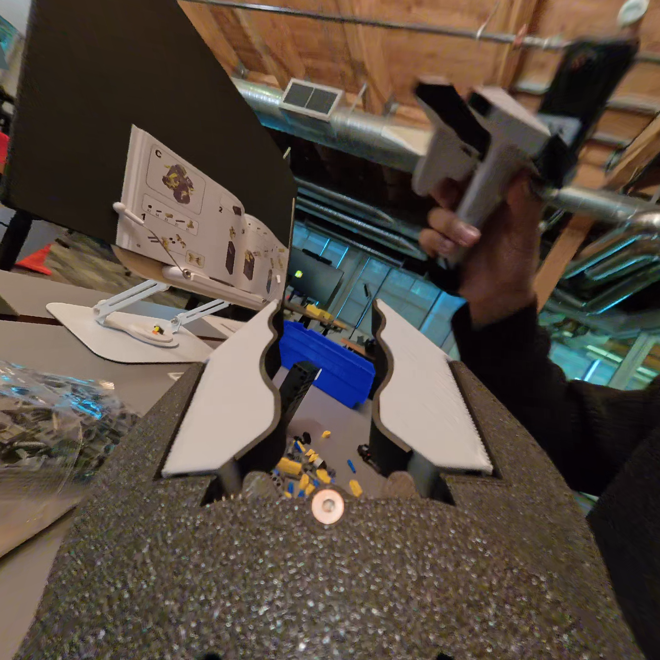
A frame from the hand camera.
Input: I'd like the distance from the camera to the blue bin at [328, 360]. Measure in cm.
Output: ~68cm
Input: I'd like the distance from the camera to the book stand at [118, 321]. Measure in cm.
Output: ~45cm
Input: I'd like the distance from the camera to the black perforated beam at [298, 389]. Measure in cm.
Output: ~36cm
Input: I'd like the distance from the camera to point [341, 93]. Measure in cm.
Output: ~279cm
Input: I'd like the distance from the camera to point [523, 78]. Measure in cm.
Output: ~238cm
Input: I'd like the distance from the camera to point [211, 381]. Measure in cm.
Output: ~8cm
